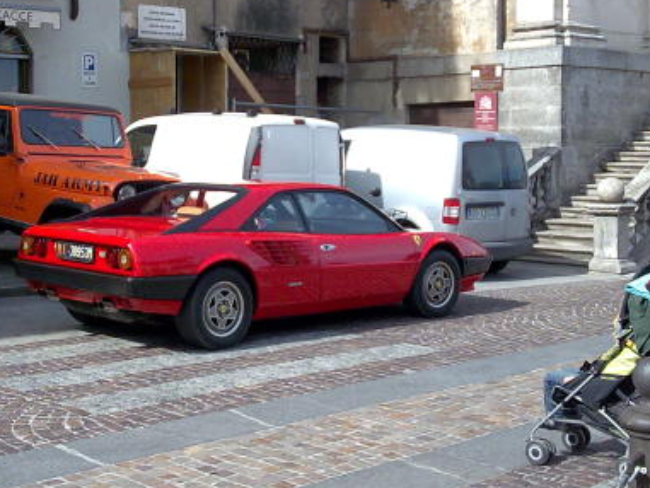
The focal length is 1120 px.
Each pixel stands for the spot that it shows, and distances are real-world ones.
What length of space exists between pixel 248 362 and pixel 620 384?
133 inches

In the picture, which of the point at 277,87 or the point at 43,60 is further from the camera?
the point at 277,87

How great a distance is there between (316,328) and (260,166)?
363cm

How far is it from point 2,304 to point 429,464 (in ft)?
22.2

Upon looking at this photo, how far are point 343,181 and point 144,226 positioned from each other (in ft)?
19.2

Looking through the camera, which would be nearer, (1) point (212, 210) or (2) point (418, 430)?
(2) point (418, 430)

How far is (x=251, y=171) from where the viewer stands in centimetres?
1336

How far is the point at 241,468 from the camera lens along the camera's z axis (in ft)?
19.2

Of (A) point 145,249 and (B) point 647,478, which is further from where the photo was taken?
(A) point 145,249

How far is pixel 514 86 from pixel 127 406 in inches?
573

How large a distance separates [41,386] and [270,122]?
21.5 feet

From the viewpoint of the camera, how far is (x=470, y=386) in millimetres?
7949

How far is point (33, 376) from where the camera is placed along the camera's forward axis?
310 inches

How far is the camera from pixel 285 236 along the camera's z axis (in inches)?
380

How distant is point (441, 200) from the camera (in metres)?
14.3

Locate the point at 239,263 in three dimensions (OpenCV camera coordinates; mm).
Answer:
(-699, 160, 9145)

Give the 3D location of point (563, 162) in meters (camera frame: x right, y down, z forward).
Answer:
(4.16, -1.42, 19.62)

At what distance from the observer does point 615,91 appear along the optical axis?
20.8 m

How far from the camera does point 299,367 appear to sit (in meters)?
8.39

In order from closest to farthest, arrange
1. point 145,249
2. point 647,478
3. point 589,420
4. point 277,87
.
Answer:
point 647,478 < point 589,420 < point 145,249 < point 277,87

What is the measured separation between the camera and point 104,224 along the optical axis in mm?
9512

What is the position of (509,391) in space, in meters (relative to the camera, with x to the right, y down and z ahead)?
(1.27, 1.01, 7.82)

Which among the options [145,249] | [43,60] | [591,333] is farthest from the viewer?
[43,60]
